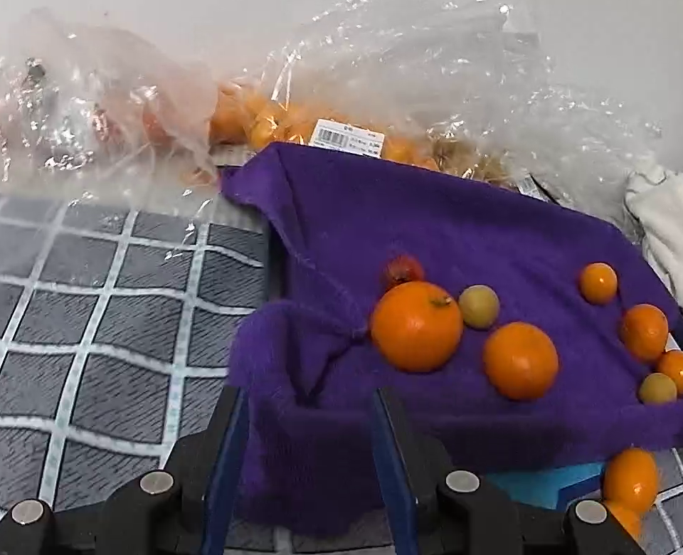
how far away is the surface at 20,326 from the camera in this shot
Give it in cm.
It's roughly 15.9 cm from the lens.
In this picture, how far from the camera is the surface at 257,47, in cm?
The surface at 257,47 sits about 36.1 cm away.
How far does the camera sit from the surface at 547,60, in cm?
About 41.8 cm from the camera.
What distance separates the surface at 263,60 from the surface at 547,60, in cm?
Just about 31.8 cm.
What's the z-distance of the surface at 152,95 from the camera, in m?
0.258 m, roughly.
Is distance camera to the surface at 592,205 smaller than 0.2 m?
No
